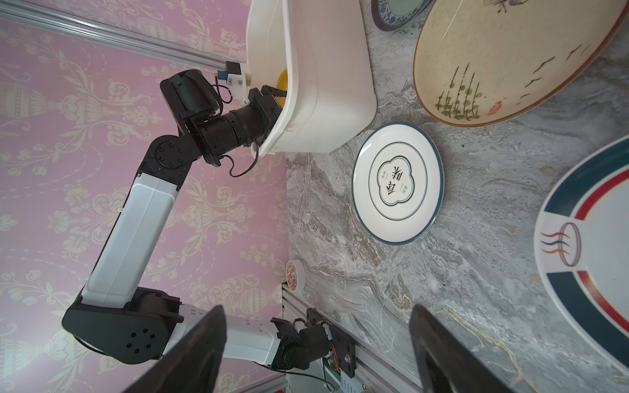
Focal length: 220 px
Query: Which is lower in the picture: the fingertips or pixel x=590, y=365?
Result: pixel x=590, y=365
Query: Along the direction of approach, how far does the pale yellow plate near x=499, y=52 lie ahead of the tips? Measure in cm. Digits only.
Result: 21
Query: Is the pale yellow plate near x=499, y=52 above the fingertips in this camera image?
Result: yes
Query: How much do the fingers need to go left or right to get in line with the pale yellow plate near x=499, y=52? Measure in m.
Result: 0.20 right
